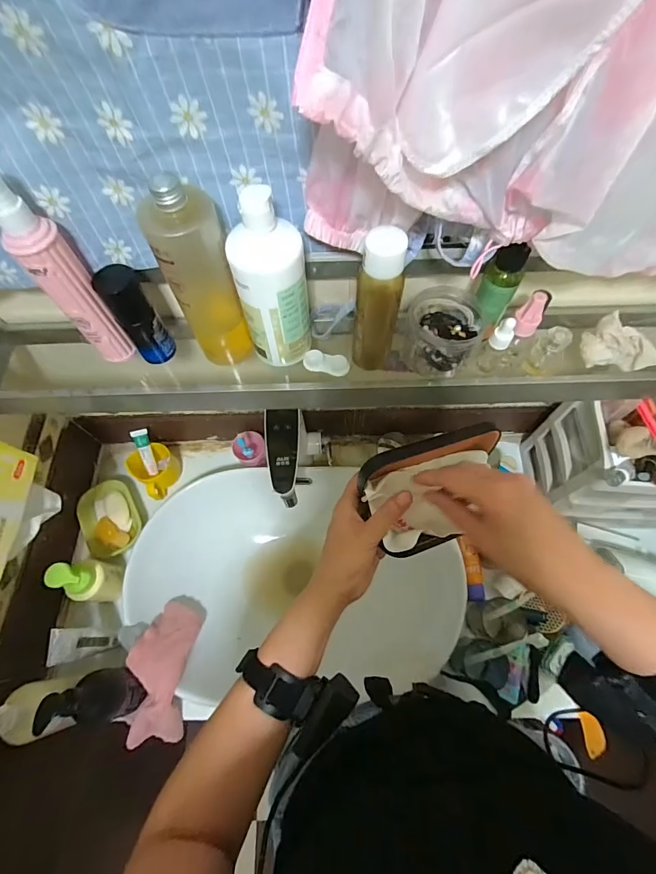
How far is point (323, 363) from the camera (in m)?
0.452
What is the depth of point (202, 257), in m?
0.365
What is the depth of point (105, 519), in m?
0.723
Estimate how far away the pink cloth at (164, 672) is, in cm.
64.5
